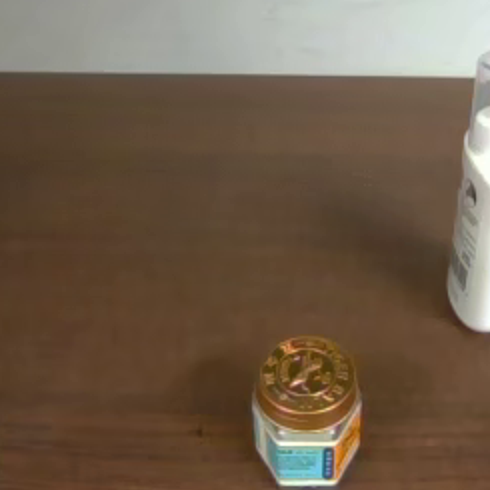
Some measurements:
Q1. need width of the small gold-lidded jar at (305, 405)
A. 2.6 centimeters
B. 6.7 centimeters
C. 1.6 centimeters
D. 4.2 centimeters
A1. D

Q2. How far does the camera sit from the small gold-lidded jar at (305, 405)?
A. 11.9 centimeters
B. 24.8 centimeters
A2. B

